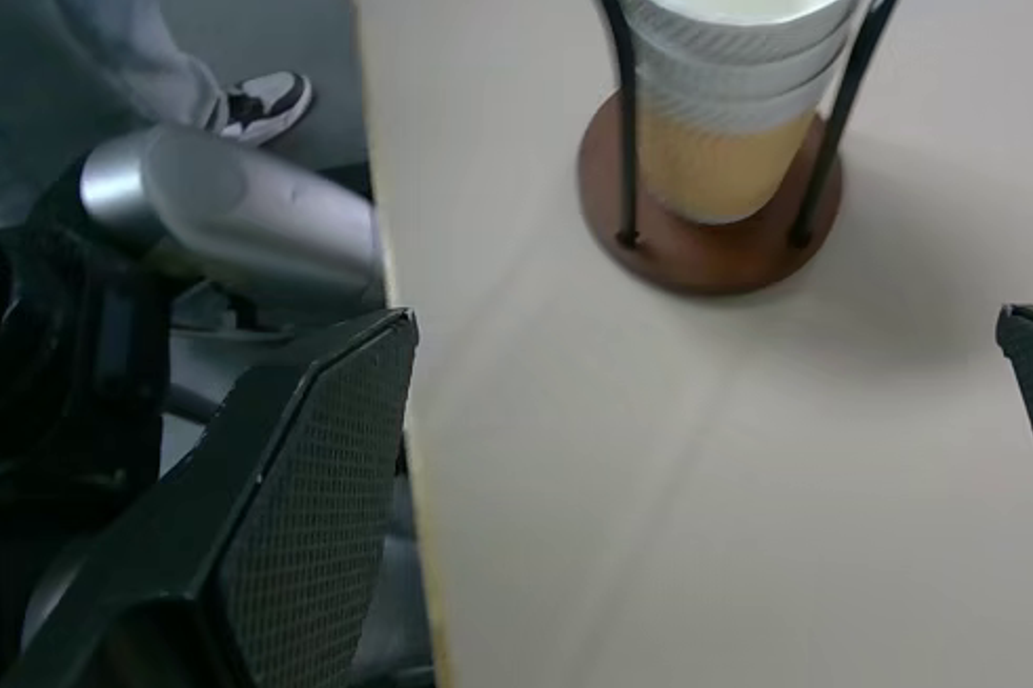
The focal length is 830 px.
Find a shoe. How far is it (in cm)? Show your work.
Location: (268, 102)
Opposite edges: (250, 80), (277, 135)
Span in pixels = √((277 - 250)² + (135 - 80)²) = 61 px
Real span ≈ 9.5 cm
Depth = focal length × real span / span in pixels = 830 × 9.5 / 61 = 129.3 cm
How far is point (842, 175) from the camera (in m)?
0.332
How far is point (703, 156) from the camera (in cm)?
26.3
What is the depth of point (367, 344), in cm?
8.8
